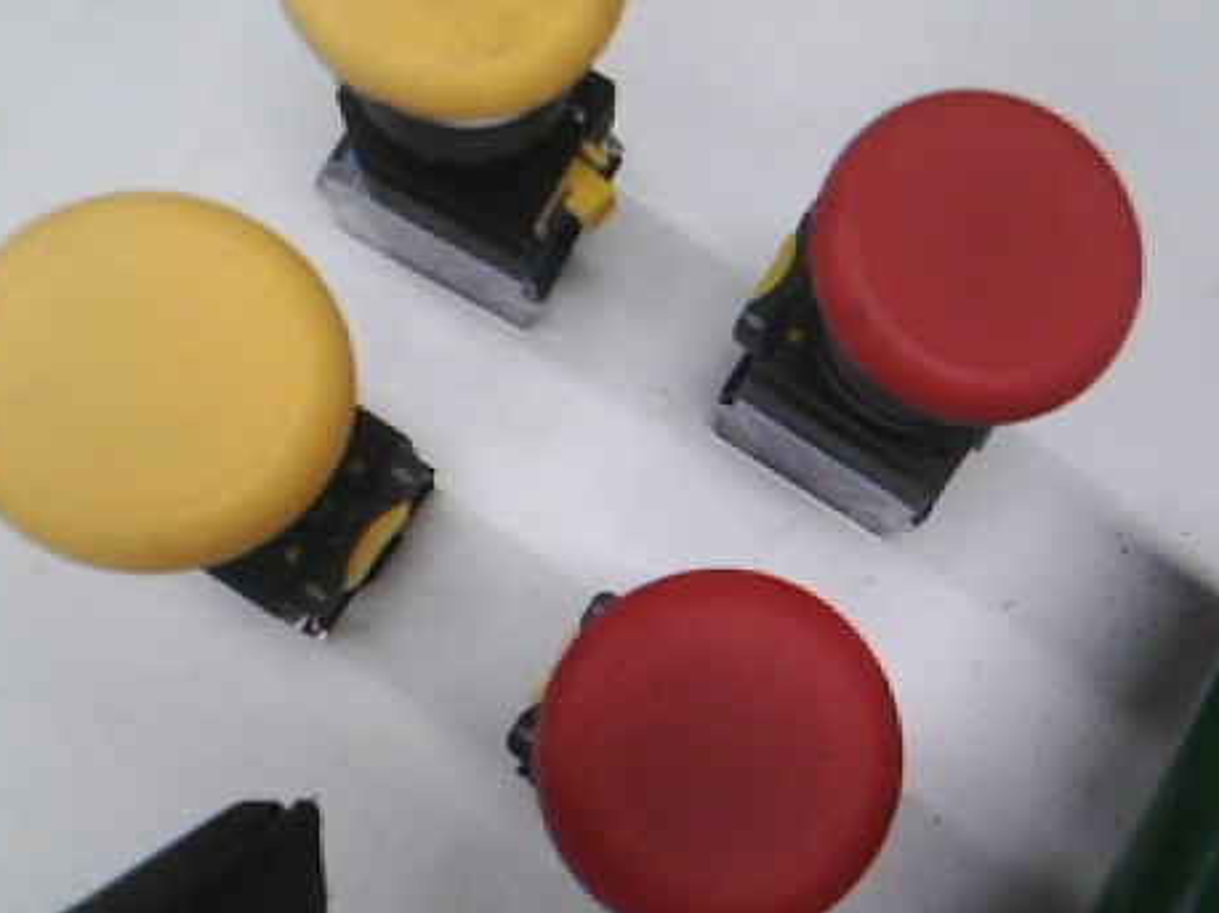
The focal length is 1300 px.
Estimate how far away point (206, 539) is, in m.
0.13
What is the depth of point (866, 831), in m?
0.14
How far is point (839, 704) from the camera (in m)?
0.14
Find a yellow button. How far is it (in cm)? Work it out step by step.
Location: (150, 381)
Edge pixels: (149, 192), (149, 570)
Size in the image = 570 − 192 = 378 px
True size ≈ 3.8 cm
Depth = focal length × true size ÷ size in the image = 1300 × 3.8 ÷ 378 = 13.1 cm
